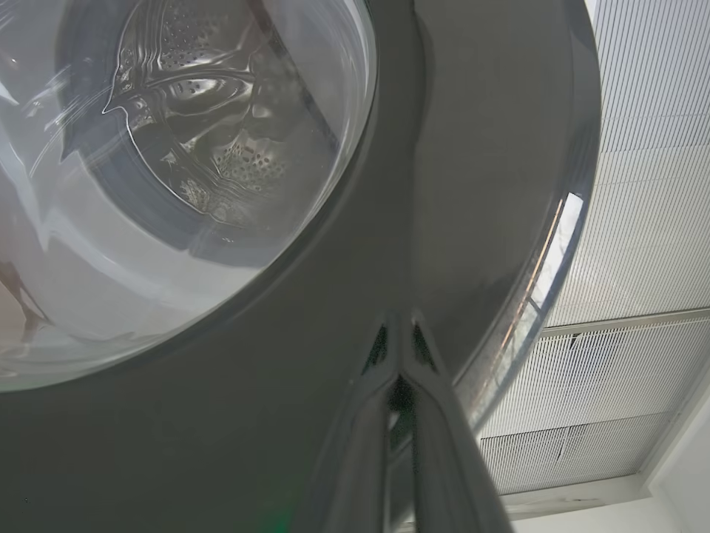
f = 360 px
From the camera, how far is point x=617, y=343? Roughly 5.7 ft.
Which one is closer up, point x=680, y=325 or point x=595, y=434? Point x=680, y=325.
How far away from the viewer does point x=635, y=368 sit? Roughly 5.9 ft.
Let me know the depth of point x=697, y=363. Roughly 5.8 ft.
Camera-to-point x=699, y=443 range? Roughly 6.0 ft.
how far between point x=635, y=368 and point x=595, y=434 Roughly 1.9 ft.
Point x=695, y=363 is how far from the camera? Roughly 5.8 ft.
